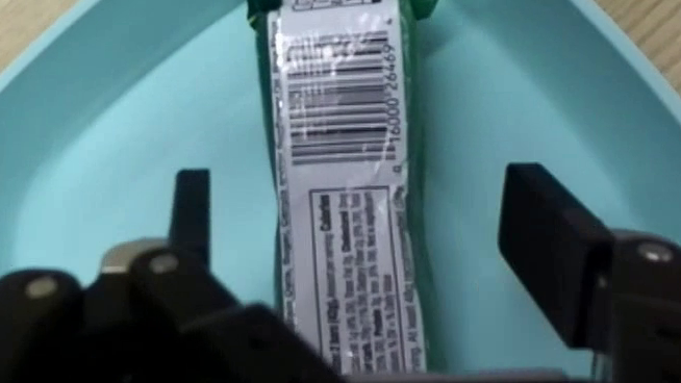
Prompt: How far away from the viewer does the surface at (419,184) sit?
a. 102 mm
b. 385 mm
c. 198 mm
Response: c.

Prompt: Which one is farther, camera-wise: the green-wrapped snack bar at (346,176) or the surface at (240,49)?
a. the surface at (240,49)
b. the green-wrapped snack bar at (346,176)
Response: a.

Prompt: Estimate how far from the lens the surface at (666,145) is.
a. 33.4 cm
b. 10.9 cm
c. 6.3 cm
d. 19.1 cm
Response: d.

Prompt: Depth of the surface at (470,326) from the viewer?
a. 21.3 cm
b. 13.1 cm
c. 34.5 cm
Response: a.

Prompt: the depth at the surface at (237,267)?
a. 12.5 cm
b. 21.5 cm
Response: b.

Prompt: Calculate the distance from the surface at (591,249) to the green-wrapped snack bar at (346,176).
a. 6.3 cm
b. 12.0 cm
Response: a.

